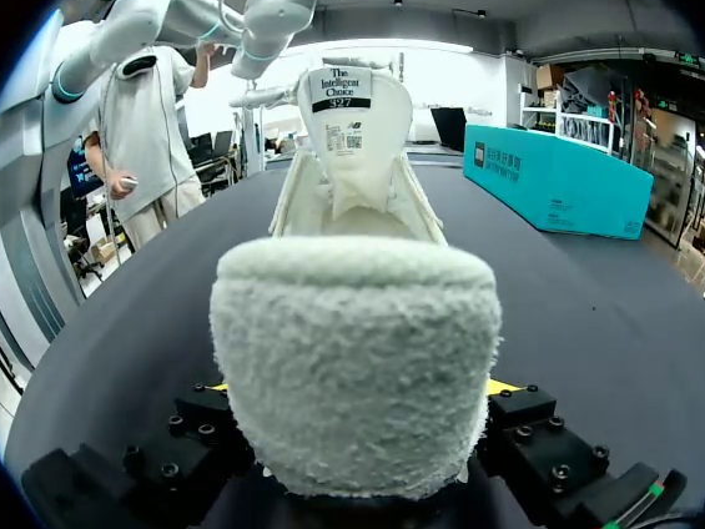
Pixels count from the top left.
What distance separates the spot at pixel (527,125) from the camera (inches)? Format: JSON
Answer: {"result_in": 135.6}
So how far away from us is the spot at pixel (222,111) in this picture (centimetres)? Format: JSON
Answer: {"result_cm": 321.2}
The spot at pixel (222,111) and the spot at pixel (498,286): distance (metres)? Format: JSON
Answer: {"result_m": 4.415}
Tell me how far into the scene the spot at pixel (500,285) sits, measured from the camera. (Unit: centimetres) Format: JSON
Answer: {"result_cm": 20.9}
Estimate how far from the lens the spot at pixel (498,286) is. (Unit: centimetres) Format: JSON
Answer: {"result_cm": 20.8}
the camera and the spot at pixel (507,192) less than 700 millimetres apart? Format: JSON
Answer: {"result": true}
